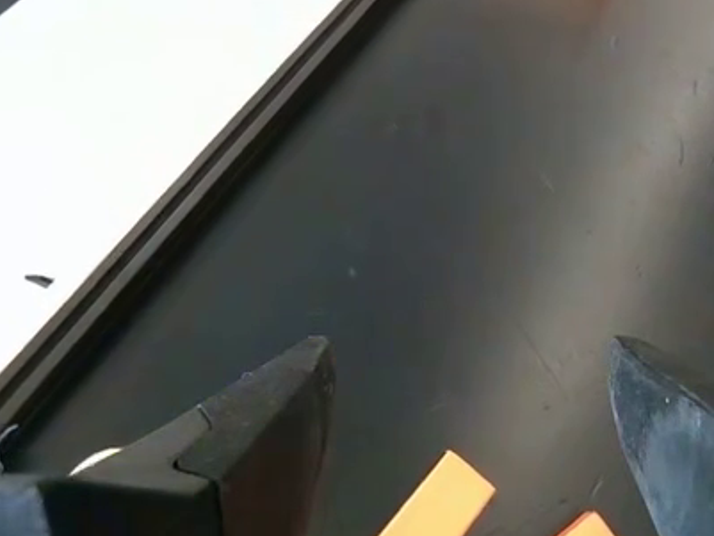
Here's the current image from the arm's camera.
**Depth to the point at (x=118, y=342), please.**
315 mm.

**distance from the point at (x=246, y=358) to the point at (x=282, y=63)?**
187 mm.

**Checking: how far is the point at (x=556, y=91) from my camera right now?**
380 mm.

**Can you tell how far the point at (x=246, y=358) is from the camera?**
309 mm.

**How far is the point at (x=89, y=95) from where the picture was taken?**
386 mm.

**the depth at the point at (x=282, y=63)?**
371 mm.

